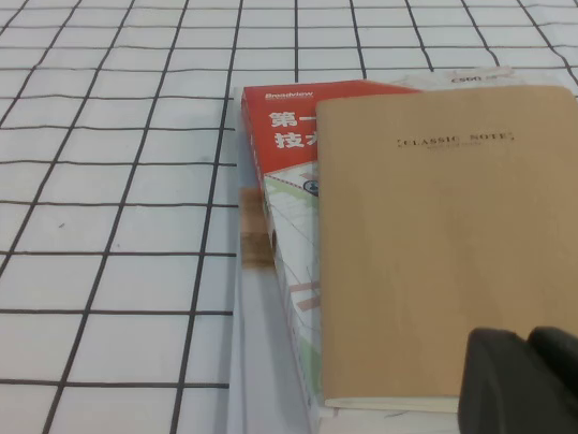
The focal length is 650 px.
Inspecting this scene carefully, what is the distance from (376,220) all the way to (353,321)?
0.06m

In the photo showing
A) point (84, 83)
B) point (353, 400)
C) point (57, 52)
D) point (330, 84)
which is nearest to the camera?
point (353, 400)

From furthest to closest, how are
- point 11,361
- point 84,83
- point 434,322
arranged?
point 84,83, point 11,361, point 434,322

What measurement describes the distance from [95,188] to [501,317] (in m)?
0.23

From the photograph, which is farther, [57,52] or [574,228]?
[57,52]

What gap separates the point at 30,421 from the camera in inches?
9.84

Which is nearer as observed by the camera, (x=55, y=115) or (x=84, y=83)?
(x=55, y=115)

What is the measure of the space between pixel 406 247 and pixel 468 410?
6.68 inches

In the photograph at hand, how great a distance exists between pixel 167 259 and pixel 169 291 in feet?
0.07

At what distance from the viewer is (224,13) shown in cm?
55.5

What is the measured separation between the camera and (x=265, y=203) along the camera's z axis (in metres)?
0.32

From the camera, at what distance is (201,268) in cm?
31.6

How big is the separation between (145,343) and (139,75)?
0.823ft

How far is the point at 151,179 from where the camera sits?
0.37 m

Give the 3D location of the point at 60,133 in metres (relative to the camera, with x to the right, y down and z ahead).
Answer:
(-0.145, -0.053, 0.411)

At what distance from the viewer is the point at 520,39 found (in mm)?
513

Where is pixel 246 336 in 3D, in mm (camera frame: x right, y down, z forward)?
(-18, 51, 272)

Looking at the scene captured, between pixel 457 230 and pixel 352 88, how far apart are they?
147 mm

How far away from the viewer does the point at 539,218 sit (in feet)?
0.95

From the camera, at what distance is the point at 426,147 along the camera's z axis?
1.104ft

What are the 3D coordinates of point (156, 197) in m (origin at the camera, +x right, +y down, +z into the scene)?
(-0.074, -0.011, 0.360)

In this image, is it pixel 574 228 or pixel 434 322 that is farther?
pixel 574 228

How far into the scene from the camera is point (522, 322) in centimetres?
24.5
